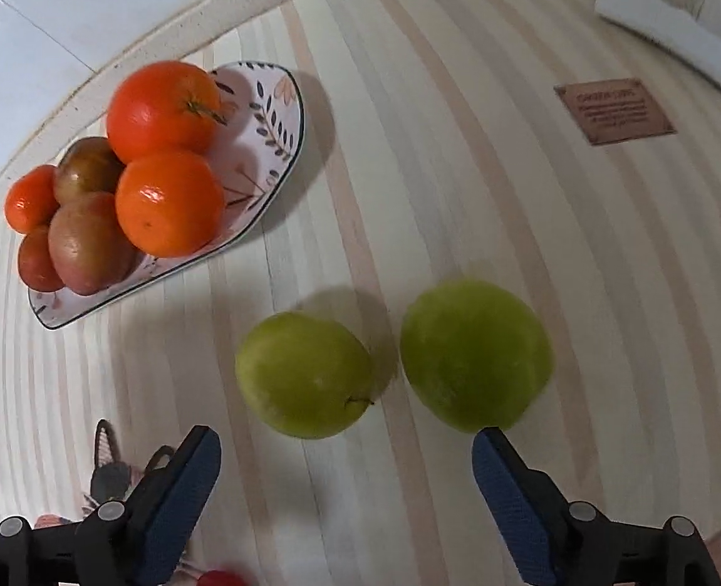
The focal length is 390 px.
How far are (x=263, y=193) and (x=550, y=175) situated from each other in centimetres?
15.8

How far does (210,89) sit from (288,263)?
0.12 metres

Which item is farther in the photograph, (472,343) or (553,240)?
(553,240)

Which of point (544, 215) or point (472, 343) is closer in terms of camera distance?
point (472, 343)

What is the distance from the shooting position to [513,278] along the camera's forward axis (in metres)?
0.18

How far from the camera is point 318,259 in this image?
207mm

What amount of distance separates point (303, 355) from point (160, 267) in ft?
0.41

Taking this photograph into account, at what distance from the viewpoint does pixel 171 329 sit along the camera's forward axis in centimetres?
22.2

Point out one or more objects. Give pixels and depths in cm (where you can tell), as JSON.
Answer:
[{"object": "patterned plate", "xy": [279, 110], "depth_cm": 22.3}, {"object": "brown label", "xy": [614, 110], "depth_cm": 18.5}, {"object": "white cloth", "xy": [679, 51]}]

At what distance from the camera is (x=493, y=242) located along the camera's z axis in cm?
18.5

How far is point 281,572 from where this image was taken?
0.546 ft

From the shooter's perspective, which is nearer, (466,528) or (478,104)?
(466,528)

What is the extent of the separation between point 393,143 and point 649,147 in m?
0.16

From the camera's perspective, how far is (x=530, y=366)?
12.7 centimetres

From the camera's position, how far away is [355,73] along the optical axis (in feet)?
0.78

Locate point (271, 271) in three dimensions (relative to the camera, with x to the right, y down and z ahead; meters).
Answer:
(-0.049, -0.013, 0.213)

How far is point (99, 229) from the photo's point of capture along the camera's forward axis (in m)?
0.19

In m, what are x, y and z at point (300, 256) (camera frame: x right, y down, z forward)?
(-0.033, -0.020, 0.210)
